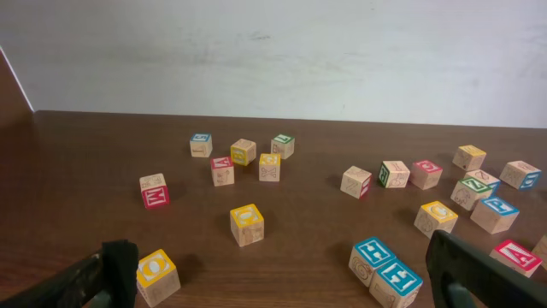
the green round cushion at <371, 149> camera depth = Green round cushion not visible
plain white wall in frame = Yes
